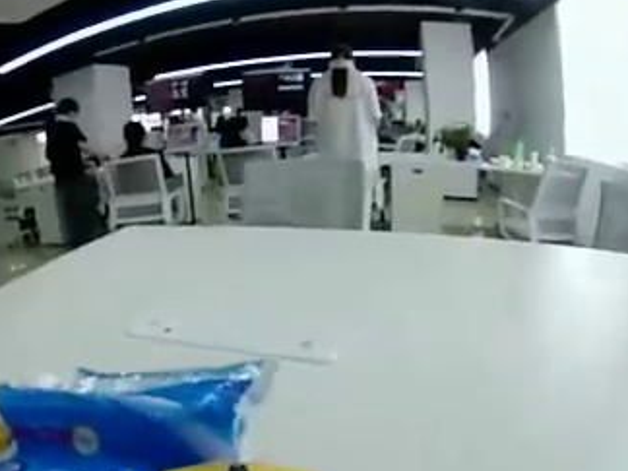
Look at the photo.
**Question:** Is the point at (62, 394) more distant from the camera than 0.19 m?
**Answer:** no

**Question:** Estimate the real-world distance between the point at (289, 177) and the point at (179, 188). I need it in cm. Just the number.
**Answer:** 210.4

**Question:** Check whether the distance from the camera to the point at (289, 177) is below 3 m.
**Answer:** yes

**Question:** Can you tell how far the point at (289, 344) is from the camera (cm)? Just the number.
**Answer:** 50.8

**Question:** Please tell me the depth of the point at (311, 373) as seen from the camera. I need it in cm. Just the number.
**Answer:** 44.4

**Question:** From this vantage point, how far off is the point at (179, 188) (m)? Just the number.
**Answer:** 3.226

